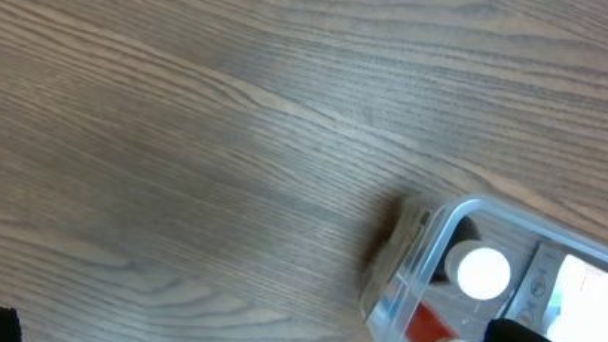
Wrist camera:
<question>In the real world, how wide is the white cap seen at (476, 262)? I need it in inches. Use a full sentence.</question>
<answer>A grasp on the white cap seen at (476, 262) requires a jaw opening of about 1.4 inches.</answer>
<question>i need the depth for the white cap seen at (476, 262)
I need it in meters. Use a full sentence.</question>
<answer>The distance between the lens and the white cap seen at (476, 262) is 0.264 meters.</answer>
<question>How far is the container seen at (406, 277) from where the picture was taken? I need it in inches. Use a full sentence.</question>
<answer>Measured from the camera, the container seen at (406, 277) is 11.7 inches away.</answer>
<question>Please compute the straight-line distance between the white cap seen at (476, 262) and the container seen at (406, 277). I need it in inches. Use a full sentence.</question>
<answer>Measured point to point, the white cap seen at (476, 262) and the container seen at (406, 277) are 1.8 inches apart.</answer>
